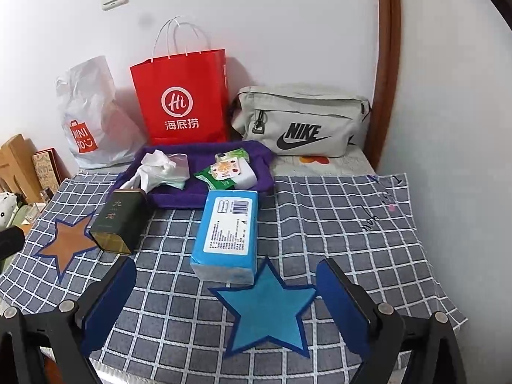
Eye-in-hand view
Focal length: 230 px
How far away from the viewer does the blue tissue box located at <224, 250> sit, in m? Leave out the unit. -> 0.314
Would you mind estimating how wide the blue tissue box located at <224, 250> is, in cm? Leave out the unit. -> 8.9
